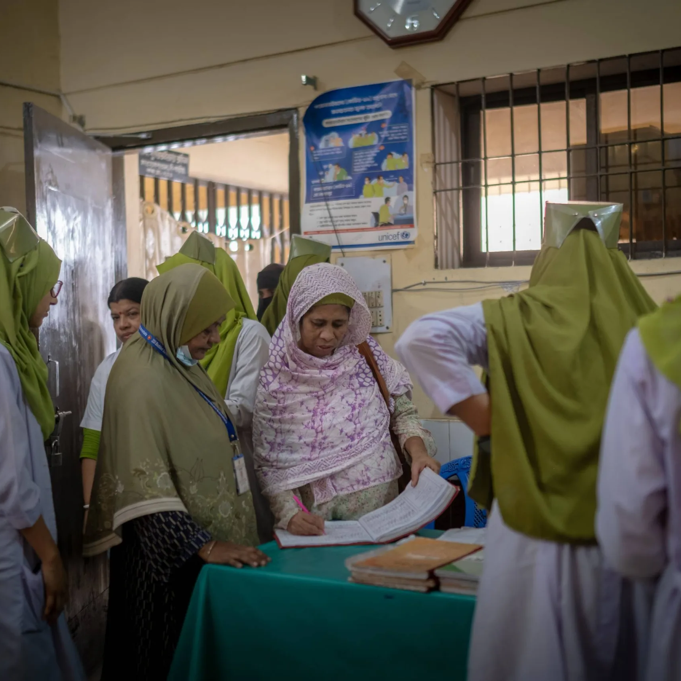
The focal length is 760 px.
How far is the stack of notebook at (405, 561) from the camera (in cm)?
174.1
